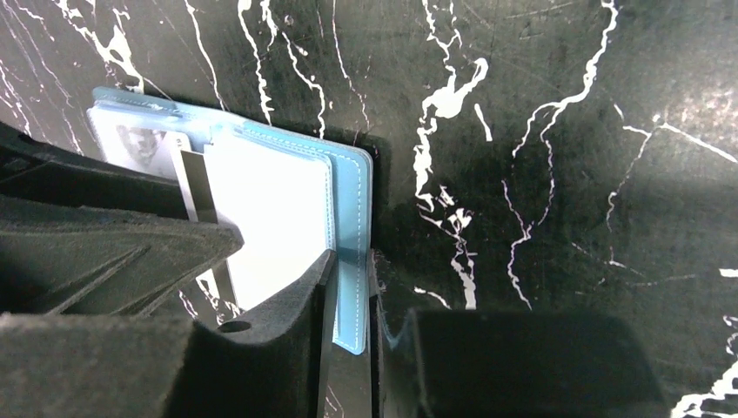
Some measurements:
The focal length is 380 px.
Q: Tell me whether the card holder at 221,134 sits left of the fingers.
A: Yes
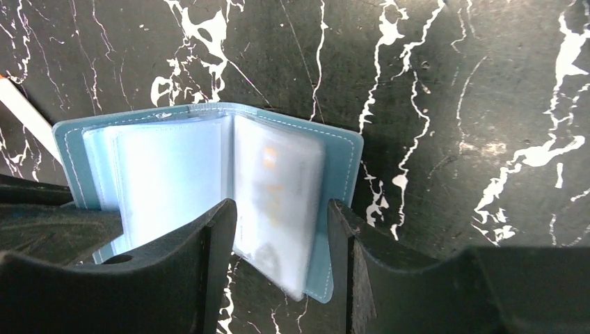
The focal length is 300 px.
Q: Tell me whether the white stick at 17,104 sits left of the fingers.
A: Yes
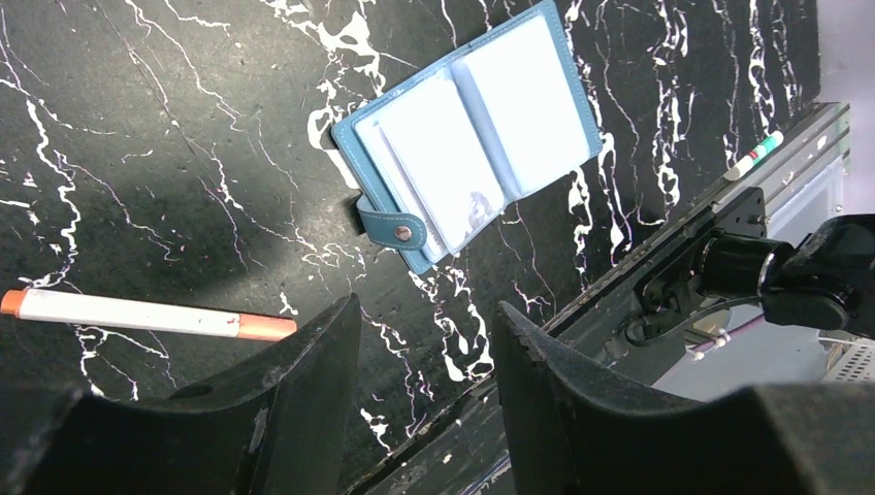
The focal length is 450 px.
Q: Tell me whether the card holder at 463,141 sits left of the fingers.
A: No
